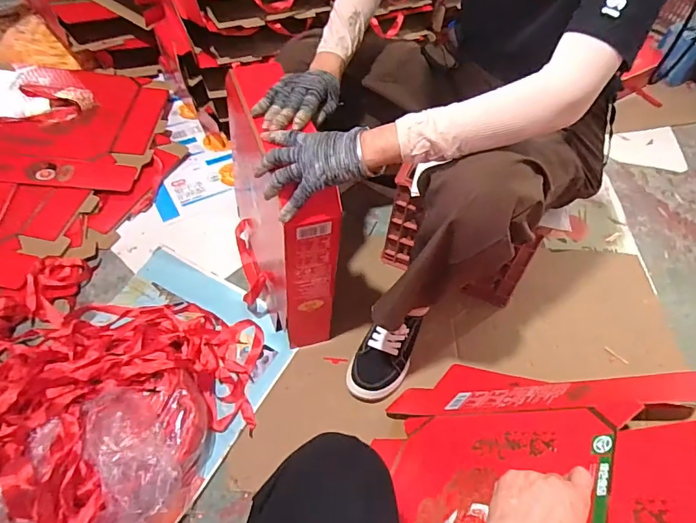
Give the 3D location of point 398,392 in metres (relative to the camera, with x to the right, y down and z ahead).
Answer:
(0.098, 0.250, 0.866)

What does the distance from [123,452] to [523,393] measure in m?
0.606

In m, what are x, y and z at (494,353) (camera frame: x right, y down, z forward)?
(0.302, 0.189, 0.929)

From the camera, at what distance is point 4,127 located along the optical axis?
1173mm

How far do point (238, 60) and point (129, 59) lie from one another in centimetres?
51.4

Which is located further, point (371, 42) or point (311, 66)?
point (371, 42)

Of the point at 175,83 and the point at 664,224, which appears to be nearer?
the point at 664,224

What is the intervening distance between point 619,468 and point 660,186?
112.3 centimetres

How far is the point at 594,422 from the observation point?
52.2 centimetres

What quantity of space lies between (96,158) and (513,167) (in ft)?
3.417

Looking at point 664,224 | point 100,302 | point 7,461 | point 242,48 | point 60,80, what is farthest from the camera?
point 60,80

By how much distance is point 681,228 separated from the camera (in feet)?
3.897

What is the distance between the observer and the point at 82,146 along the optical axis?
116.1 centimetres

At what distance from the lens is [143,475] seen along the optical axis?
69.9 centimetres

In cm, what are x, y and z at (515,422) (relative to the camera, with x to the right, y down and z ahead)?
(22.7, 21.7, 61.0)

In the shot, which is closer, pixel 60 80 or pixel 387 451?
pixel 387 451

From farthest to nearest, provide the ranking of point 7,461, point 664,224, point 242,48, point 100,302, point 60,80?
point 60,80
point 664,224
point 242,48
point 100,302
point 7,461

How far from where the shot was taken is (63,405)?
773mm

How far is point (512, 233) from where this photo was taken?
0.555 metres

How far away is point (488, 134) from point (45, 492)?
2.627ft

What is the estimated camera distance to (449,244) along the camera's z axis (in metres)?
0.581

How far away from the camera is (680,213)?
48.16 inches

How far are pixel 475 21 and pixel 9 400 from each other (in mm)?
1026
